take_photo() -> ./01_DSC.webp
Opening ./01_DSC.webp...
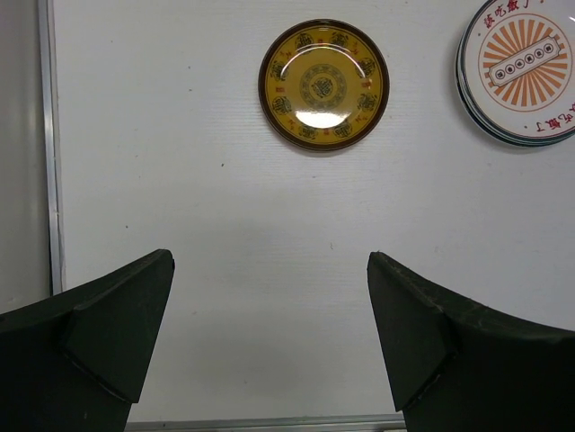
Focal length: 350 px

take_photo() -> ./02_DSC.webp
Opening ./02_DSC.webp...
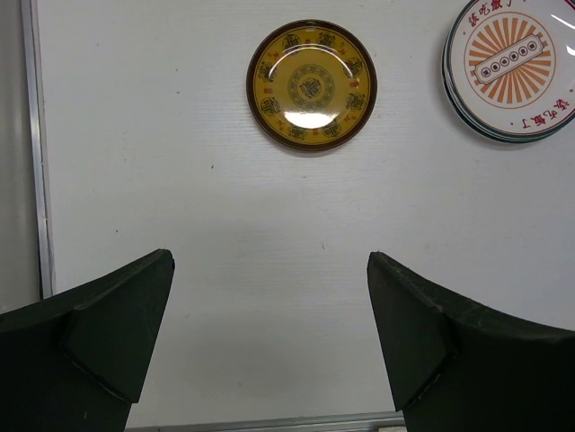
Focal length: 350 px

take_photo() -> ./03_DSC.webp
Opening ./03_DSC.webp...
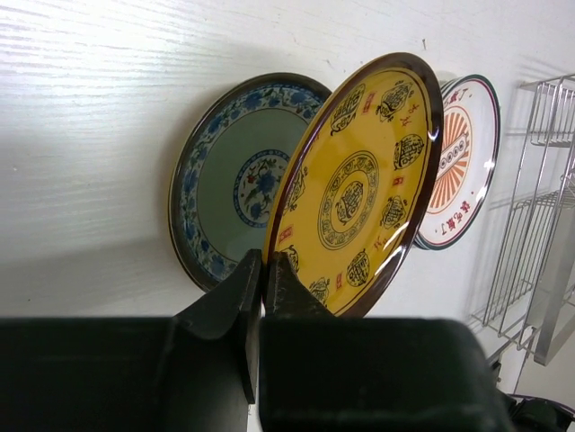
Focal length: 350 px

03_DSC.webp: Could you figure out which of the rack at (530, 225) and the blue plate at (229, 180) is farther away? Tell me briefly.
That's the rack.
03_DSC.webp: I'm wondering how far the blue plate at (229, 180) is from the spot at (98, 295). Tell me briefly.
Around 99 millimetres, point to point.
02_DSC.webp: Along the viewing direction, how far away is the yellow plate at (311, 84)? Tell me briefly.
It's roughly 415 millimetres from the lens.
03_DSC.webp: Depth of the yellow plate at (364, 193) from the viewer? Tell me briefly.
About 195 millimetres from the camera.
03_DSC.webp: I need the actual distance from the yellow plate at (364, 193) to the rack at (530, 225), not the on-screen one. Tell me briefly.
The distance is about 594 millimetres.
